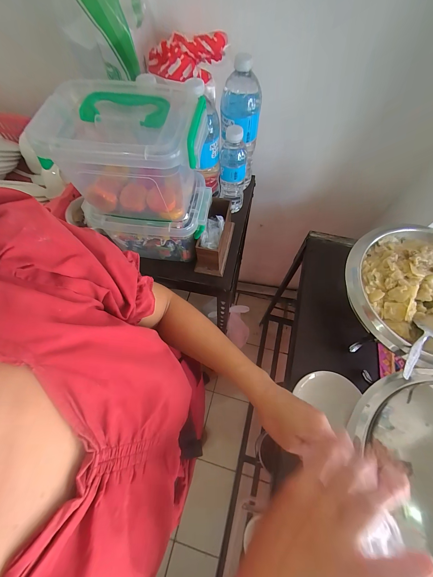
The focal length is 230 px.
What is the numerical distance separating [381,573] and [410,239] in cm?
58.7

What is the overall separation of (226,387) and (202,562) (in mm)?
660

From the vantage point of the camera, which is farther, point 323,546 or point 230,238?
point 230,238

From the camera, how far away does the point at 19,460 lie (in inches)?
5.30

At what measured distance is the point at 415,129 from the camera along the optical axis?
64.5 cm

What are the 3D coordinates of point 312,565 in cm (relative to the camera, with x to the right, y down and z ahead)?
(7.6, 21.9, 18.2)

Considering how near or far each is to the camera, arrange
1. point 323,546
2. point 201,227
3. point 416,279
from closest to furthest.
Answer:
point 323,546, point 201,227, point 416,279

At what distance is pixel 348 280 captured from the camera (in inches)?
20.39

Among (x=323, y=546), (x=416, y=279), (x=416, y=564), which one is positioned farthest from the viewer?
(x=416, y=279)

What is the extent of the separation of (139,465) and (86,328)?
0.14 metres

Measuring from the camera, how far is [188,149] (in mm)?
291

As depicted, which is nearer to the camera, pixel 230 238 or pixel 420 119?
pixel 230 238

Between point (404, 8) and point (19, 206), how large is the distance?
2.041 feet

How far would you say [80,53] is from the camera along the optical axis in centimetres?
45.7

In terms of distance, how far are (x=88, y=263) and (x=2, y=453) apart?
137mm

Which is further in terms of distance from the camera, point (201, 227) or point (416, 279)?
point (416, 279)

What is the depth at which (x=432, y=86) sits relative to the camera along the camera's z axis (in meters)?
0.54

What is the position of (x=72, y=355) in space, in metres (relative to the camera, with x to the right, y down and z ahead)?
(-0.107, 0.050, 0.171)

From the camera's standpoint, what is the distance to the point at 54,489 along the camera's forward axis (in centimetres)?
14.6

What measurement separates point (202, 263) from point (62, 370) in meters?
0.35

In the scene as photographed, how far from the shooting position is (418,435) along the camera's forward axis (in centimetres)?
36.7

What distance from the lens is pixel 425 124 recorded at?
2.079 ft

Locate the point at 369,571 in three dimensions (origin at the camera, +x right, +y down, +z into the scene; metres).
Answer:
(0.113, 0.208, 0.169)
